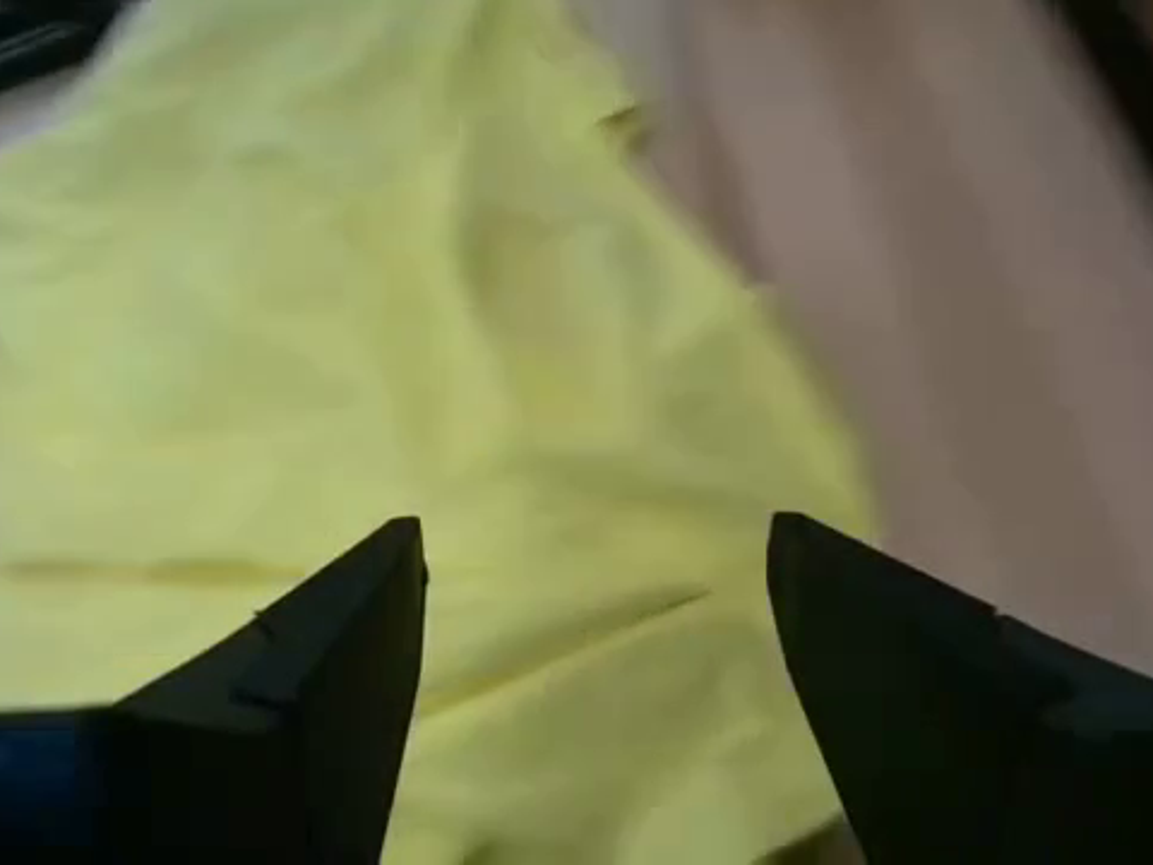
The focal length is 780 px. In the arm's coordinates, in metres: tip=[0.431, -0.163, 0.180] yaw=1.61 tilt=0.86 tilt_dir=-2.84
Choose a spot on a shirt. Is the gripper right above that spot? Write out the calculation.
Shirt: pixel (371, 409)
Going straight down, the gripper lands at: (717, 711)
Offset right in the picture: about -0.125 m
Offset up in the picture: about 0.117 m
Picture right, in the arm's axes = (cos(yaw), sin(yaw)) = (cos(1.61), sin(1.61)) = (-0.039, 0.999)
Picture up, in the arm's axes = (-sin(yaw), cos(yaw)) = (-0.999, -0.039)
Move = offset right * picture right + offset up * picture up = -0.125 * (-0.039, 0.999) + 0.117 * (-0.999, -0.039) = (-0.112, -0.129) m
Goal = tip + move = (0.431, -0.163) + (-0.112, -0.129) = (0.319, -0.292) m
Distance to move = sqrt((-0.112)^2 + (-0.129)^2) = 0.171 m
Lined up (within 0.02 m)? 0.171 >= 0.02, so no
